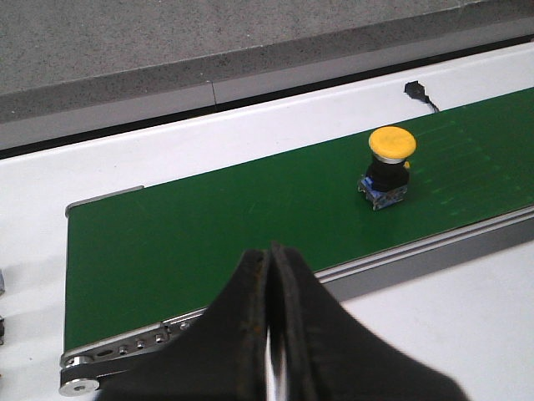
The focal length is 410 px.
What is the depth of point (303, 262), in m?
0.107
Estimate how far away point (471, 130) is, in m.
0.450
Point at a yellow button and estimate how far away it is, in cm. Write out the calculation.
Pixel: (392, 142)
Opposite edges: (369, 142), (415, 142)
Apparent span = 415 - 369 = 46 px
Actual span: about 3.6 cm
Depth = focal length * actual span / apparent span = 410 * 3.6 / 46 = 32.1 cm
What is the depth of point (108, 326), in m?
0.327
